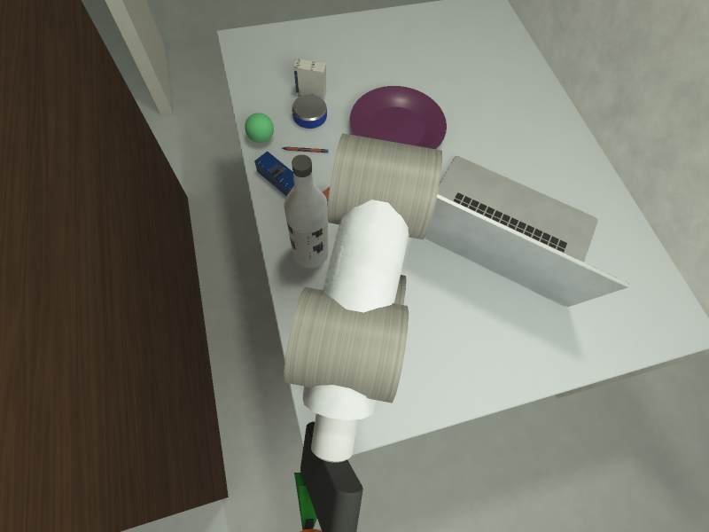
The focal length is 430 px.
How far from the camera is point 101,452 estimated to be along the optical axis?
0.663 meters

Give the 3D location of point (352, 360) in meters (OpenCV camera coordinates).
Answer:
(-0.002, 0.095, 0.432)

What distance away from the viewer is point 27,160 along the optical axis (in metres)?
0.643

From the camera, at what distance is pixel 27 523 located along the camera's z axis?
1.554ft

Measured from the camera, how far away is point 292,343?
0.434m

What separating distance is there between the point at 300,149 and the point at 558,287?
2.103 ft

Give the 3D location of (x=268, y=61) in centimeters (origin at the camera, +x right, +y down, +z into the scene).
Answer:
(-22.9, -54.7, 115.1)

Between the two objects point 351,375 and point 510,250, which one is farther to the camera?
point 510,250

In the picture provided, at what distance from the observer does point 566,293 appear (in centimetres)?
82.0

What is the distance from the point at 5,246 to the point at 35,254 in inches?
2.51

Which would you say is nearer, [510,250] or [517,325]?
[510,250]

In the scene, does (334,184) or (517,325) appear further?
(517,325)

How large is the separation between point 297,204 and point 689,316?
2.763ft

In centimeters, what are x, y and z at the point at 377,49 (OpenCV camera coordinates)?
(6.3, -60.1, 119.1)

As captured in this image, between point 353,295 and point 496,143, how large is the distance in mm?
786

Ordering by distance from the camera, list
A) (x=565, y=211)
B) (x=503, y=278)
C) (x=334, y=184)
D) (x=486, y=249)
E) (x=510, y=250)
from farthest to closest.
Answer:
(x=565, y=211) → (x=503, y=278) → (x=486, y=249) → (x=510, y=250) → (x=334, y=184)

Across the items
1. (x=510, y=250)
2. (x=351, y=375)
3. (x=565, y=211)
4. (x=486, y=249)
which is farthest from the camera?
(x=565, y=211)

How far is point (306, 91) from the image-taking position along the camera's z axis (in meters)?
1.084

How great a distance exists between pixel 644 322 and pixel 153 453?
103.5 centimetres

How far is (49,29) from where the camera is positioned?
0.823 m

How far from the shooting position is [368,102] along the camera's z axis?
108.5 centimetres

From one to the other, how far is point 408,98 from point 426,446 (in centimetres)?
110.1

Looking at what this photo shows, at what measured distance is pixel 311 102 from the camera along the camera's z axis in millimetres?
1051
